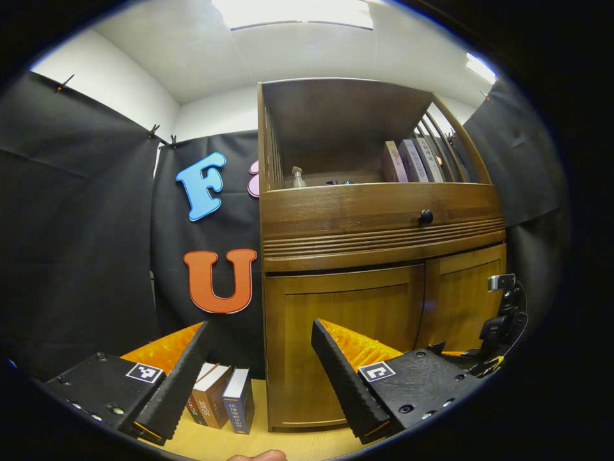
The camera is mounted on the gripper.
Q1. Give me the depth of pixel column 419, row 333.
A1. approximately 29.0 cm

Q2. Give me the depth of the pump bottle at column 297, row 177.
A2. approximately 57.3 cm

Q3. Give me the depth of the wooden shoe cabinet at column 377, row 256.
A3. approximately 29.4 cm

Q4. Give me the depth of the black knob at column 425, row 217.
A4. approximately 30.1 cm

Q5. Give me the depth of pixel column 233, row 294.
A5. approximately 65.4 cm

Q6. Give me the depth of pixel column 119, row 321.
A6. approximately 40.1 cm

